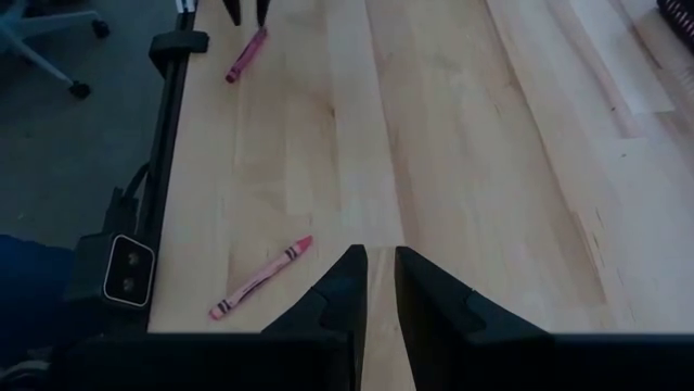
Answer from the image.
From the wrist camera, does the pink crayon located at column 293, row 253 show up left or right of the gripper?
Left
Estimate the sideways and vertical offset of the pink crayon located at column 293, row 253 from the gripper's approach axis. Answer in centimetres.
Left 5.4 centimetres; down 8.1 centimetres
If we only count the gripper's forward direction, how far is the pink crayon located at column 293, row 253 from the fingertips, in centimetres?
About 14.7 centimetres
